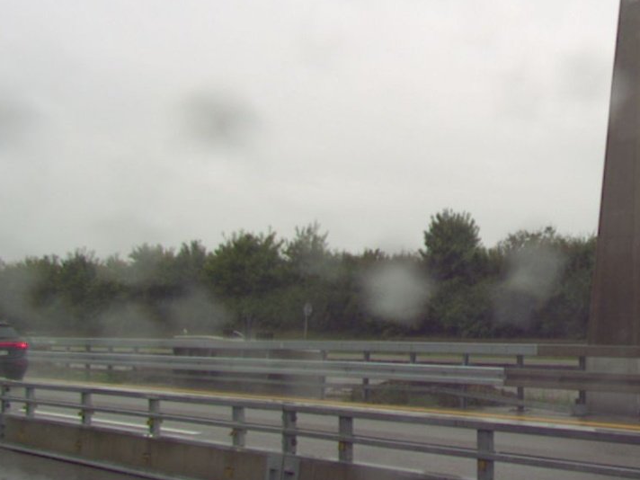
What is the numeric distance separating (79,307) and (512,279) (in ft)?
157

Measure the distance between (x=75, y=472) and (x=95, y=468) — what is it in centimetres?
52

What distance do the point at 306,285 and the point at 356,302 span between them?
667 centimetres

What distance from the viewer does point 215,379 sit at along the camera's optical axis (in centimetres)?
2224

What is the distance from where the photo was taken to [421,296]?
5268cm

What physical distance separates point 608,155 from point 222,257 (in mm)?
52924

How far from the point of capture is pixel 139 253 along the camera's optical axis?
259 feet

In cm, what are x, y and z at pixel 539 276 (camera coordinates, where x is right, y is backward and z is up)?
(1181, -4735, -183)

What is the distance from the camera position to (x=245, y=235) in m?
68.1

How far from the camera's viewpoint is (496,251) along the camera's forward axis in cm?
5061

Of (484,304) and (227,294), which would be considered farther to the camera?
(227,294)

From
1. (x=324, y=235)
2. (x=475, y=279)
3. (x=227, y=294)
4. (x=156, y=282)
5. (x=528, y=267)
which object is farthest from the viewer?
(x=156, y=282)

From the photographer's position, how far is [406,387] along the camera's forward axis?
17246mm

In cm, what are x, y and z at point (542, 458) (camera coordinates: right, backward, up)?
(239, -935, -231)

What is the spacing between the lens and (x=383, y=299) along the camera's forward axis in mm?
54501

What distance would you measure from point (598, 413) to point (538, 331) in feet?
103

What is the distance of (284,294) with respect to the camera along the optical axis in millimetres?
63540

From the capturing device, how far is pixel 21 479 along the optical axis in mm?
11430

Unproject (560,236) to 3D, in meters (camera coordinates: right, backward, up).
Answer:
(12.98, -47.44, 0.23)

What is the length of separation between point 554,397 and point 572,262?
3228 cm

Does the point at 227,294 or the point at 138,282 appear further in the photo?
the point at 138,282

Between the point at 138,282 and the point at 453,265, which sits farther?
the point at 138,282

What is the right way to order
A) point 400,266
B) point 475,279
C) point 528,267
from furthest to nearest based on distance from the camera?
point 400,266
point 475,279
point 528,267
